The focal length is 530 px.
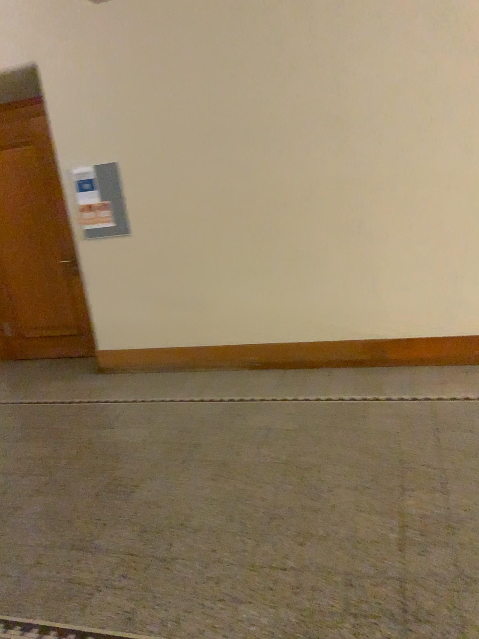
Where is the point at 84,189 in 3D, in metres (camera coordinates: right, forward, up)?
(-1.31, 4.52, 1.05)

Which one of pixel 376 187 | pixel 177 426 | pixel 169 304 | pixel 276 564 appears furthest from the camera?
pixel 169 304

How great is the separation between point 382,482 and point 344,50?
9.36 ft

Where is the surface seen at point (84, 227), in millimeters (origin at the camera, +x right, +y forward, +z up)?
(-1340, 4621, 744)

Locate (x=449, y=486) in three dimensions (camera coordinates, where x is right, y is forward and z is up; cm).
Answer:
(102, 256, -84)

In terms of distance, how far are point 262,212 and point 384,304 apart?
1.19 meters

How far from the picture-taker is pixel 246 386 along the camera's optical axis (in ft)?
13.6

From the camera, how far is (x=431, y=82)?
11.7 feet

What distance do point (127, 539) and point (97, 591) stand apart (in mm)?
329

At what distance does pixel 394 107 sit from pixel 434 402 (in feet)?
6.65

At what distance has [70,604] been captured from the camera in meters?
2.12

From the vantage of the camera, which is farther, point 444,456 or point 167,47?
point 167,47

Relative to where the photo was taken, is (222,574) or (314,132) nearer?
(222,574)

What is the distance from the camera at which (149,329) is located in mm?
4738

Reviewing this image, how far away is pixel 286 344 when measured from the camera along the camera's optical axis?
14.4 feet

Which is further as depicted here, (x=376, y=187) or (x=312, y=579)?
(x=376, y=187)

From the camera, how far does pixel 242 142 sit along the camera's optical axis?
4.05 m

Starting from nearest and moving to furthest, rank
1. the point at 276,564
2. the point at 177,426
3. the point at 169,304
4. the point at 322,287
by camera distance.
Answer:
the point at 276,564
the point at 177,426
the point at 322,287
the point at 169,304

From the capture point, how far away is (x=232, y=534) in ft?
7.96

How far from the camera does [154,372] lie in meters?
4.71

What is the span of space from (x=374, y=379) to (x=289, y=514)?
1698 millimetres

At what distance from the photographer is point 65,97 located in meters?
4.40

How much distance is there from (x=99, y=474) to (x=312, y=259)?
220 cm
